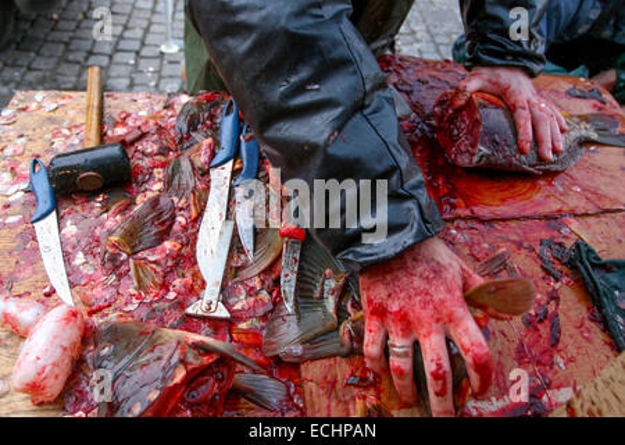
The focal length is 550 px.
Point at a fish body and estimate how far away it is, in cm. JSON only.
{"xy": [497, 136], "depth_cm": 80.8}
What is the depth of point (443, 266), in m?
0.59
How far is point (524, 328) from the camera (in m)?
0.65
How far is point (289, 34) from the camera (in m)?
0.58
